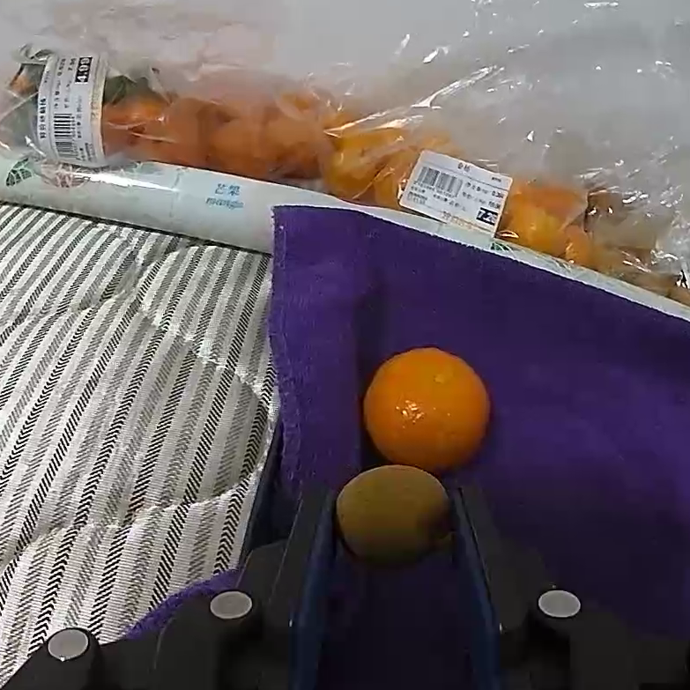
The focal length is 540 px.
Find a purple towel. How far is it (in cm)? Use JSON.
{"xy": [621, 422], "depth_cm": 22.3}
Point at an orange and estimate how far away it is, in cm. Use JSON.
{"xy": [426, 406], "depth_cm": 16.4}
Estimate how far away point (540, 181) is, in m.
0.304
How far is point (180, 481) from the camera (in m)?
0.159
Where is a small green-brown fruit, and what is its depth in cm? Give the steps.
Position in the image: (392, 512)
Endpoints: (392, 465), (392, 560)
Size in the image = 560 - 465 = 95 px
True size: about 2.1 cm
Distance = focal length * true size / size in the image = 540 * 2.1 / 95 = 11.9 cm
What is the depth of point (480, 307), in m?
0.226
